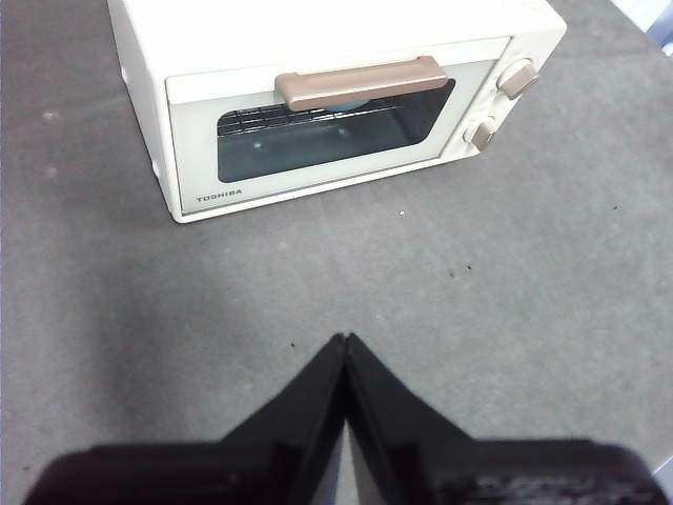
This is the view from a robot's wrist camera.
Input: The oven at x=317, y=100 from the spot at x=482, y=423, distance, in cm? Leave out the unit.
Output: 32.3
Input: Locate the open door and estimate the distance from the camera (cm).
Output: Not found
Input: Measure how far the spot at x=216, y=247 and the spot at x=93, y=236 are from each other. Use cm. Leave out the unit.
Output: 11.2
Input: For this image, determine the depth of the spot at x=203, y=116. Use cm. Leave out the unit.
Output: 34.5
